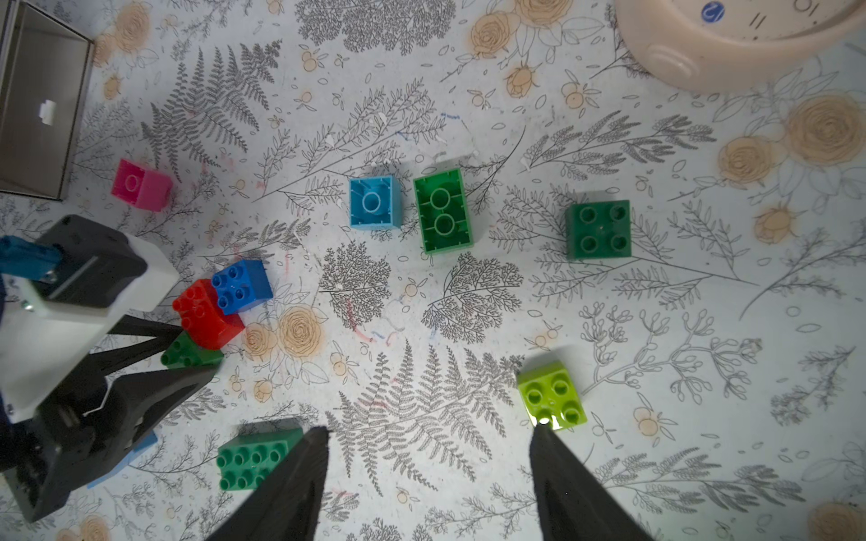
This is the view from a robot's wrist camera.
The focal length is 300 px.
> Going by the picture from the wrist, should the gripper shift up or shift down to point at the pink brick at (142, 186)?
up
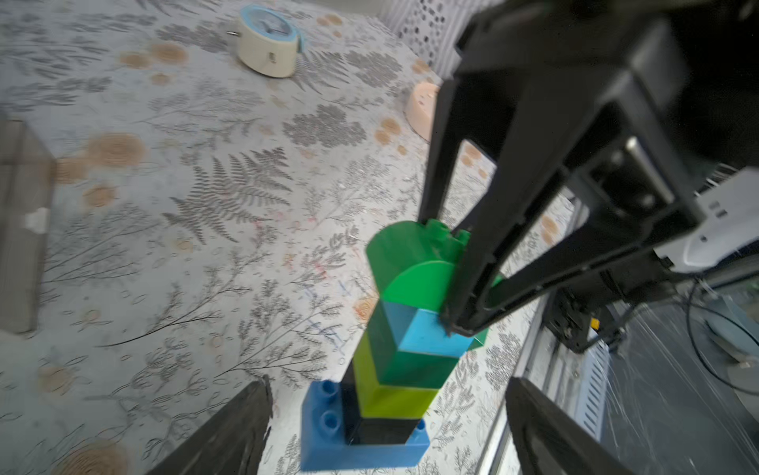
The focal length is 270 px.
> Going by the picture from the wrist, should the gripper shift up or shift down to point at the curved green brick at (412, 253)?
up
